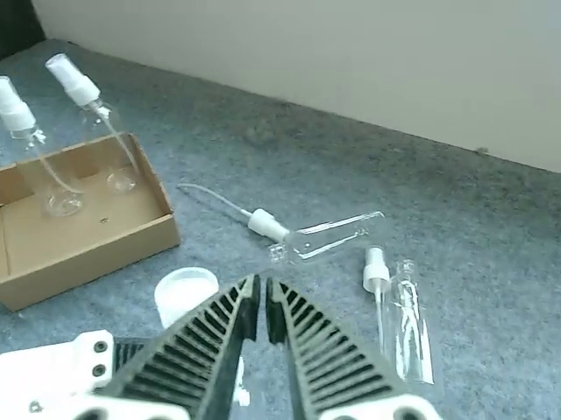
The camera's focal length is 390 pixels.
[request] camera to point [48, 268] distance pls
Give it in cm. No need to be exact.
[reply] 32 cm
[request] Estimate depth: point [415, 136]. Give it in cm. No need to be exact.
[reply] 49 cm
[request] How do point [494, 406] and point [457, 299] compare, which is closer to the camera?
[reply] Point [494, 406]
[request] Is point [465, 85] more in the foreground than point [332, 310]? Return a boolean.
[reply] False
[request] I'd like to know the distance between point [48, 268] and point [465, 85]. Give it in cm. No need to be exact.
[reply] 44 cm
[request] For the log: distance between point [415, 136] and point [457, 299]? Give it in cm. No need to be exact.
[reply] 23 cm
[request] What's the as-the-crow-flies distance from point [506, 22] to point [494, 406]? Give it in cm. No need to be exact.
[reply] 34 cm
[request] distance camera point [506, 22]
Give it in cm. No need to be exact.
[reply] 38 cm
